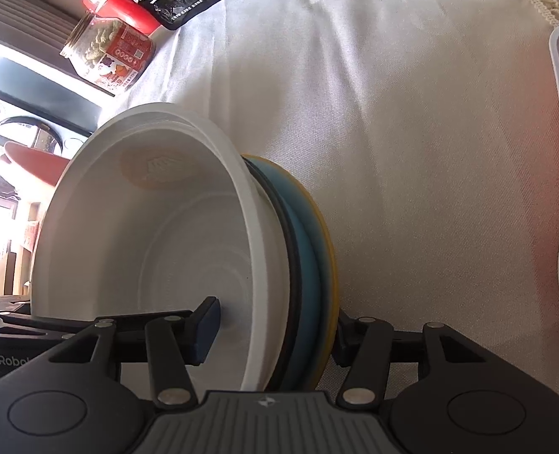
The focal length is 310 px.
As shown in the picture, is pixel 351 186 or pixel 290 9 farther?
pixel 290 9

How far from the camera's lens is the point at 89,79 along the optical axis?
1.388 feet

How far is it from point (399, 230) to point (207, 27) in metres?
0.380

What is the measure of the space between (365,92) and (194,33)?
0.314 metres

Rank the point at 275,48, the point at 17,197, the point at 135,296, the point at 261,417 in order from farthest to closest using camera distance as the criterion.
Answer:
1. the point at 17,197
2. the point at 275,48
3. the point at 135,296
4. the point at 261,417

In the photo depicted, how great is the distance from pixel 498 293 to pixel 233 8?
42.9 cm

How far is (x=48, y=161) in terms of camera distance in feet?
2.012

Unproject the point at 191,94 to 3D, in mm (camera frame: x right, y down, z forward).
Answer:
(-101, -154, 331)

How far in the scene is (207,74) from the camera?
324 millimetres

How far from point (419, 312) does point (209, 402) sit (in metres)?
0.138

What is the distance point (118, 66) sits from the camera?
1.342 feet

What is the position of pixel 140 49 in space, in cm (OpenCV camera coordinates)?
(-22.7, -29.6, 42.1)

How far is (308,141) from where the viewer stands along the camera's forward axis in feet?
0.735

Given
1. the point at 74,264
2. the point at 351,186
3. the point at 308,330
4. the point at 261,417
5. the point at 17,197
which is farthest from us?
the point at 17,197

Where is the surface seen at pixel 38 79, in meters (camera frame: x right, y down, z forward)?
(-1.144, -0.718, 1.041)

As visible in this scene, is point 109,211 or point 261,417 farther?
point 109,211

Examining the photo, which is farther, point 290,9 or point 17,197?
point 17,197

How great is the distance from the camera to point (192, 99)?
12.79 inches

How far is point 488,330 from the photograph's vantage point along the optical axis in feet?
0.432

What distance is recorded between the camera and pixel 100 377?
0.055 meters

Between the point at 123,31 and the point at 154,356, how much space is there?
523 millimetres

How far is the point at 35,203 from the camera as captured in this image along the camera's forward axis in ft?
7.240

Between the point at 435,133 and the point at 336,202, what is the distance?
7.9cm
